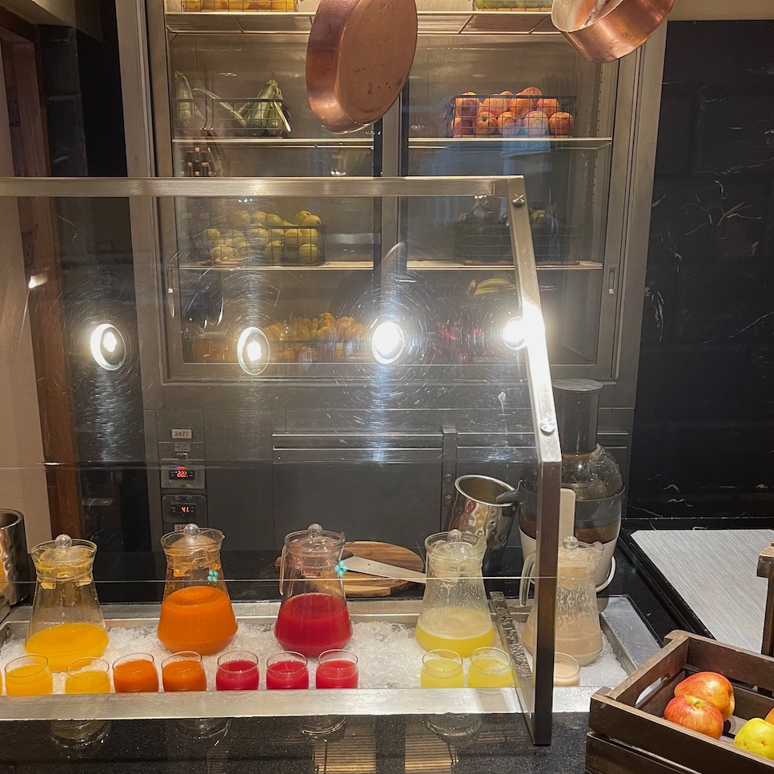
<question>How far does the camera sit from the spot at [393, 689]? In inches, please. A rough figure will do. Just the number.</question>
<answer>66</answer>
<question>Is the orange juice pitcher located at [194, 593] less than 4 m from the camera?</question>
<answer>Yep</answer>
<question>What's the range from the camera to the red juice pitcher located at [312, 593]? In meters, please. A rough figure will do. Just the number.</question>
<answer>1.71</answer>
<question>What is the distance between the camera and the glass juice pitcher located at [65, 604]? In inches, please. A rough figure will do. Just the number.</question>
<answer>67</answer>
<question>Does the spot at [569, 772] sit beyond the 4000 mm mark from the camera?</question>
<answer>Nope</answer>
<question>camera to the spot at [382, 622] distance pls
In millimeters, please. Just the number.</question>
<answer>1812</answer>
